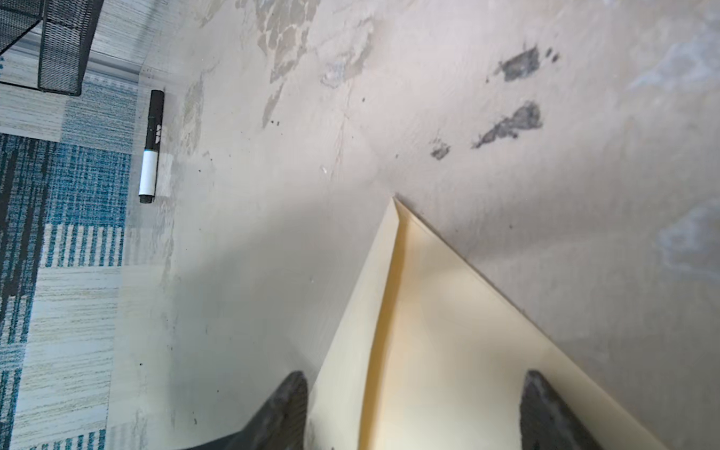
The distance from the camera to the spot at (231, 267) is 28.6 centimeters.
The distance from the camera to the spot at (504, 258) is 10.7 centimeters.
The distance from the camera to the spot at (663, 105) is 7.4 centimeters.
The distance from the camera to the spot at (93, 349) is 73.2 centimeters.
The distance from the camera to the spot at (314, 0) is 21.5 centimeters.
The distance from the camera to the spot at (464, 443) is 11.7 centimeters.
